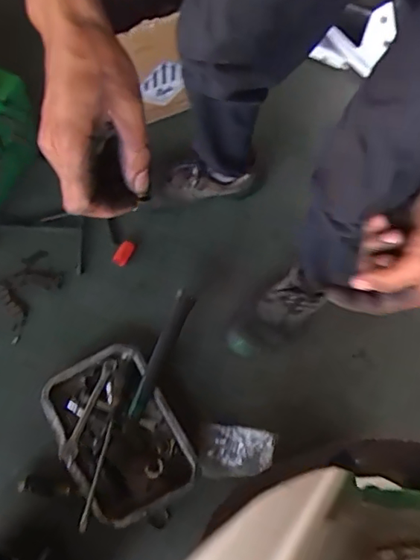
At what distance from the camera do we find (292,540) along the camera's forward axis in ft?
1.35

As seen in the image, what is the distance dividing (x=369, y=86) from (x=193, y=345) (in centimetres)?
60.6

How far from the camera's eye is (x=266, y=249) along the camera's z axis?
45.05 inches

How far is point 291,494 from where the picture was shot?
461 mm

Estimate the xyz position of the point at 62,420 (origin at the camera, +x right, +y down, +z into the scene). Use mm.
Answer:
(-280, 266, 985)

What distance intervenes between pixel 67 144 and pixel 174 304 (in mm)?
698

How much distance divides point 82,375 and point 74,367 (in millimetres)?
21

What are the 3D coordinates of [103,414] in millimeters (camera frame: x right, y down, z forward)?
(-201, 255, 991)

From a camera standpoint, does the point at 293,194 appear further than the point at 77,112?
Yes

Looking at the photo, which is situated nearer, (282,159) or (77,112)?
(77,112)

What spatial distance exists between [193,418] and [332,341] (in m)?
0.32

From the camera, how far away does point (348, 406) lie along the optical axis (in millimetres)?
1048

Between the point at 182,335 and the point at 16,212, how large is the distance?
425 millimetres

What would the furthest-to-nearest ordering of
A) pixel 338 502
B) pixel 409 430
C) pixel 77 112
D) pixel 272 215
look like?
pixel 272 215, pixel 409 430, pixel 338 502, pixel 77 112

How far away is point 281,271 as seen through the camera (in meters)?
1.16

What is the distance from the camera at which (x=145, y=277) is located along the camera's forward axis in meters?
1.10

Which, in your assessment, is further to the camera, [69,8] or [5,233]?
[5,233]

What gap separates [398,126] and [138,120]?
0.32m

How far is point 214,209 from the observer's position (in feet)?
3.59

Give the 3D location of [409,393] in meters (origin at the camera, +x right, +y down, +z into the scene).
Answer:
(0.390, 0.222, 1.064)

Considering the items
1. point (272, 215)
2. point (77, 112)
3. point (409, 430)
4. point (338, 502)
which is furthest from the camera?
point (272, 215)

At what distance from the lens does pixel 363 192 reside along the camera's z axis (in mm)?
592

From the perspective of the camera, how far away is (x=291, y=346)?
1.08 m
